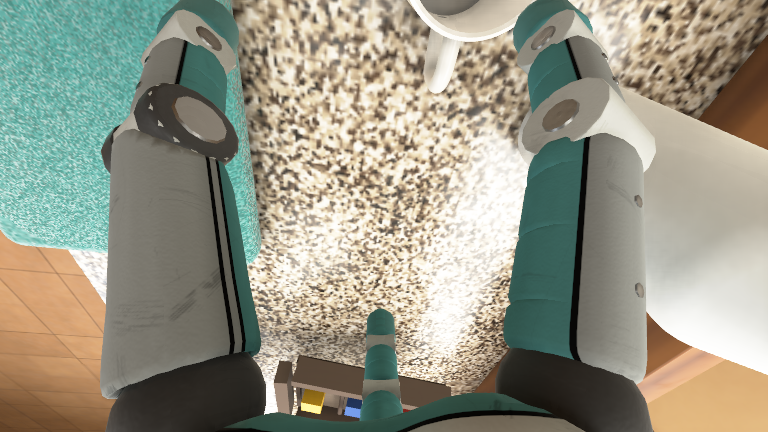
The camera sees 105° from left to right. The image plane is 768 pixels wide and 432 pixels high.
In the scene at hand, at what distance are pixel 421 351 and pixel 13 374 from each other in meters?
3.861

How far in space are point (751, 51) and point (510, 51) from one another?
0.646 ft

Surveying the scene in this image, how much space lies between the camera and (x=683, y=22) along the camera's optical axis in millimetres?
229

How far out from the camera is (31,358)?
2318mm

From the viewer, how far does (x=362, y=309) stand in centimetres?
45.4

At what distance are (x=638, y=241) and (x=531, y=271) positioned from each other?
0.64 inches

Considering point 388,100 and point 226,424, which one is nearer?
point 226,424

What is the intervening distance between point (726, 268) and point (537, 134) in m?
0.122

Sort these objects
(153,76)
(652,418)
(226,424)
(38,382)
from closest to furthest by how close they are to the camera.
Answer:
(226,424)
(153,76)
(652,418)
(38,382)

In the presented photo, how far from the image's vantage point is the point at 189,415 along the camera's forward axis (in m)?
0.035

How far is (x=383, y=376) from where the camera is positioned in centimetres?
14.8

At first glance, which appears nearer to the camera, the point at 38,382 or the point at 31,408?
the point at 38,382

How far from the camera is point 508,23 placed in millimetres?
155

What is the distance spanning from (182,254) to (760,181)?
0.665 feet

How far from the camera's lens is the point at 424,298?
0.439m

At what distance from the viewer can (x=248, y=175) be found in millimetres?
277

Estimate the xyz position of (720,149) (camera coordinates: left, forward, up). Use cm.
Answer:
(-16.1, 14.2, 3.2)

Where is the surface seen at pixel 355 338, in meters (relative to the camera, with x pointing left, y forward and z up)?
(0.048, 0.505, -0.208)

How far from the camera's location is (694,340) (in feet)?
0.449

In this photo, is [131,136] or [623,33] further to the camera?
[623,33]

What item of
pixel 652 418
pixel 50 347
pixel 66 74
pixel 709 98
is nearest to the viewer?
pixel 66 74

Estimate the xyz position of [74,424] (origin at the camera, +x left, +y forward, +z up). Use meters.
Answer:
(3.334, 3.200, -2.246)

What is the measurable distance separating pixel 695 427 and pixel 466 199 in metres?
2.056
